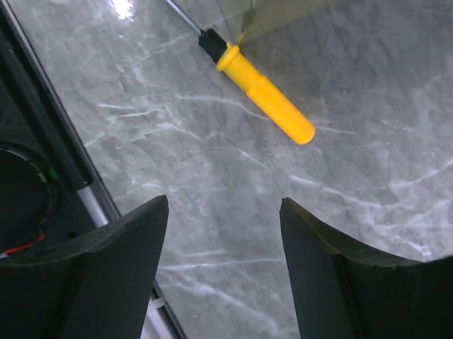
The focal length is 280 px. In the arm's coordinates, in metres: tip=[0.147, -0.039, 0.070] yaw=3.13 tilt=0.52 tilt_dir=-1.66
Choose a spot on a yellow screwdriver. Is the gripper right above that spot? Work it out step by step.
Yellow screwdriver: at (225, 54)
Spot straight below the gripper: (221, 161)
Offset right in the image ≈ 0.003 m
Offset up in the image ≈ 0.075 m
Image right, in the arm's axes = (cos(yaw), sin(yaw)) = (cos(3.13), sin(3.13)) = (-1.000, 0.012)
Image up, in the arm's axes = (-sin(yaw), cos(yaw)) = (-0.012, -1.000)
Move = offset right × image right + offset up × image up = 0.003 × (-1.000, 0.012) + 0.075 × (-0.012, -1.000) = (-0.004, -0.075) m
Target = tip + move = (0.147, -0.039) + (-0.004, -0.075) = (0.143, -0.114) m
Length of the move = √((-0.004)² + (-0.075)²) = 0.075 m
Lined up (within 0.02 m)? 0.075 ≥ 0.02, so no
